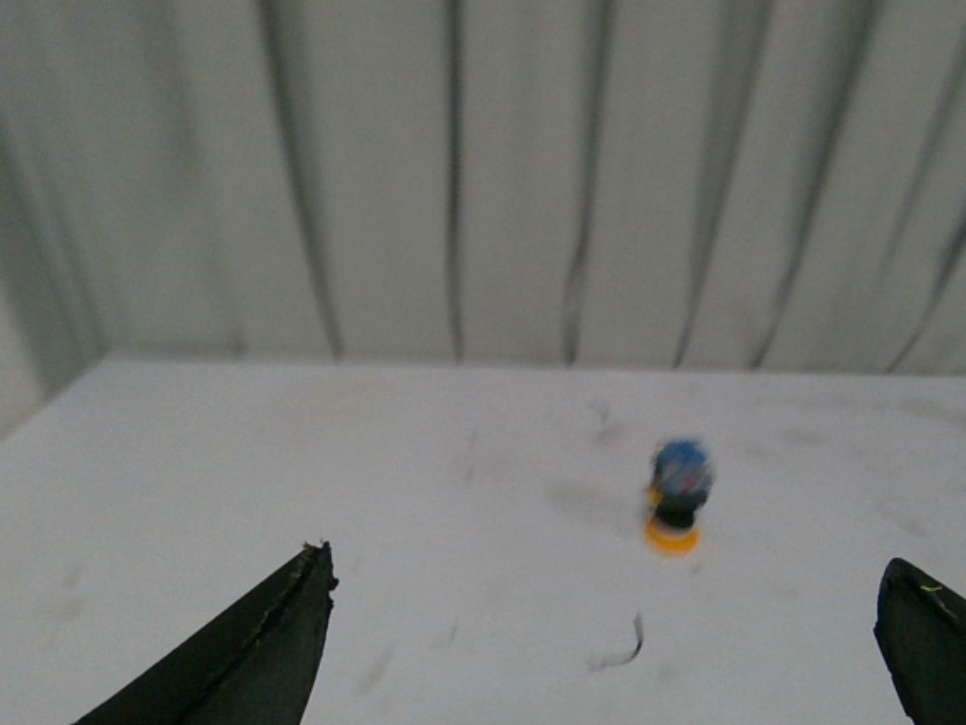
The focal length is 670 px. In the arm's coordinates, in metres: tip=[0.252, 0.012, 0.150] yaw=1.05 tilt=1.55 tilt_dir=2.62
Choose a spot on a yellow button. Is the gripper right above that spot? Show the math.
Yellow button: at (678, 496)
Going straight down, the gripper lands: below the picture
Offset right in the picture ≈ 0.095 m
Offset up in the picture ≈ 0.269 m
Picture right, in the arm's axes = (cos(yaw), sin(yaw)) = (cos(1.05), sin(1.05)) = (0.498, 0.867)
Picture up, in the arm's axes = (-sin(yaw), cos(yaw)) = (-0.867, 0.498)
Move = offset right * picture right + offset up * picture up = 0.095 * (0.498, 0.867) + 0.269 * (-0.867, 0.498) = (-0.186, 0.216) m
Target = tip + move = (0.252, 0.012) + (-0.186, 0.216) = (0.066, 0.228) m
Distance to move = sqrt((-0.186)^2 + 0.216^2) = 0.285 m
Lined up (within 0.02 m)? 0.285 >= 0.02, so no
